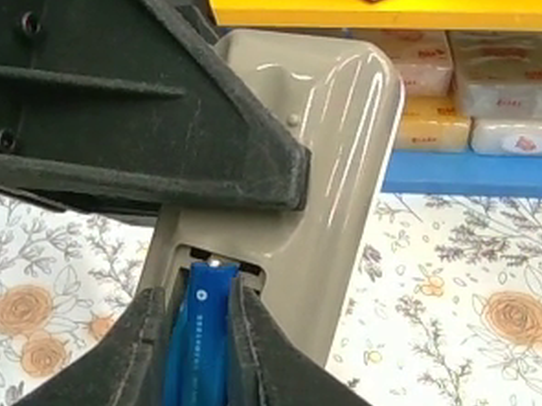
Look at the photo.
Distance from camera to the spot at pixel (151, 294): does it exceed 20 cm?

No

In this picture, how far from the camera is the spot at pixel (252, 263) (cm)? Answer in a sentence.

The distance between the lens and the spot at pixel (252, 263) is 15.6 cm.

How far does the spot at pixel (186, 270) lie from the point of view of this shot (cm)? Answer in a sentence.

The depth at the spot at pixel (186, 270) is 16.2 cm.

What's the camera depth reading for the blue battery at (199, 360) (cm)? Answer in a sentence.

Looking through the camera, the blue battery at (199, 360) is about 15.3 cm away.

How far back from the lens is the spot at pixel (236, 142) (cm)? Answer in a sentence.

The distance between the camera and the spot at pixel (236, 142) comes out to 15.3 cm.

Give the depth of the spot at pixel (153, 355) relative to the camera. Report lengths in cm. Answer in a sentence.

Measured from the camera, the spot at pixel (153, 355) is 10.5 cm away.

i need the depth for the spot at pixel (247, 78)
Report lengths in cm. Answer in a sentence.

The spot at pixel (247, 78) is at a depth of 16.6 cm.

